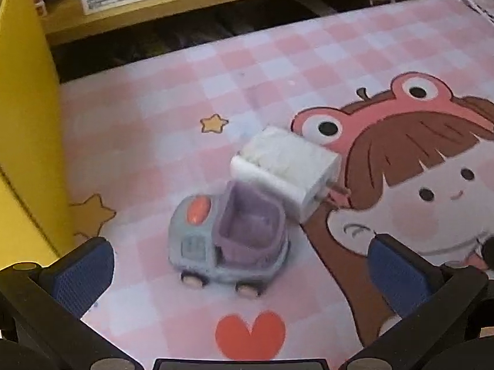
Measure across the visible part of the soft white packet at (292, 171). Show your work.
True size ≈ 5.5 cm
Opposite edges: (249, 141), (326, 195)
Size in the image = sqrt((326 - 249)^2 + (195 - 141)^2) = 94 px
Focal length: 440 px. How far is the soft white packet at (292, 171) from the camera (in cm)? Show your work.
Depth = focal length * true size / size in the image = 440 * 5.5 / 94 = 25.7 cm
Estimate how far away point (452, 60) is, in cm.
35.7
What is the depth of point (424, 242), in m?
0.231
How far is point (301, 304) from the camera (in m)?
0.211
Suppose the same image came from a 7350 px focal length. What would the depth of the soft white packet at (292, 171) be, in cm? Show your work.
Depth = focal length * true size / size in the image = 7350 * 5.5 / 94 = 430.1 cm
